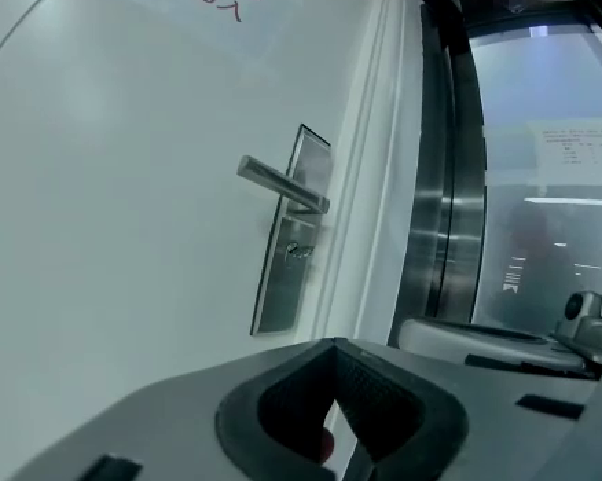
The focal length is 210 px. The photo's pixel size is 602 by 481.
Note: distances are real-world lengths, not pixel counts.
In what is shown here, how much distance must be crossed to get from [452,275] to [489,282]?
0.364 feet

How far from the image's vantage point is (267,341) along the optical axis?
29.9 cm

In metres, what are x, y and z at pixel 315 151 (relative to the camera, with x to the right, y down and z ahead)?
(0.022, -0.149, 0.332)

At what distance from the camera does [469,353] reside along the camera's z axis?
0.230ft

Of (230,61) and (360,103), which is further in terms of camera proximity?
(360,103)

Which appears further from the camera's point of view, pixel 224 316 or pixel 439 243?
pixel 439 243

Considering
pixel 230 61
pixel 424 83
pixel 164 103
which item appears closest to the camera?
pixel 164 103

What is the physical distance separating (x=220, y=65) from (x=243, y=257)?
267 mm

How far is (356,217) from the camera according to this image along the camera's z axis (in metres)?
0.360

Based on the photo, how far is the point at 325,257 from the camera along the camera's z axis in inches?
13.26

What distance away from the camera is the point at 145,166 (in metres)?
0.198

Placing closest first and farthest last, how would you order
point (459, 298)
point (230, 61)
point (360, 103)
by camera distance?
point (230, 61) → point (360, 103) → point (459, 298)

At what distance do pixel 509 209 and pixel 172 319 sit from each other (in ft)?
2.665

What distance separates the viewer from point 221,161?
0.249 m

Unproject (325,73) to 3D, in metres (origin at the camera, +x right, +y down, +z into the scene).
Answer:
(0.038, -0.325, 0.337)

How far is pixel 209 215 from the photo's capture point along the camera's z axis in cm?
24.6

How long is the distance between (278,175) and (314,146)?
13.6 cm

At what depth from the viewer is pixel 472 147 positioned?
0.533 metres

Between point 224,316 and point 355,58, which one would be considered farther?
point 355,58

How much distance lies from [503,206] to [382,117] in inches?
18.16

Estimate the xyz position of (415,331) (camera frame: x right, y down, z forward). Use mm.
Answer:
(63, 51, 98)

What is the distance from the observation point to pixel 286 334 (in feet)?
1.045

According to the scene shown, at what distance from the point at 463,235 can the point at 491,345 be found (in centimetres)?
60.8
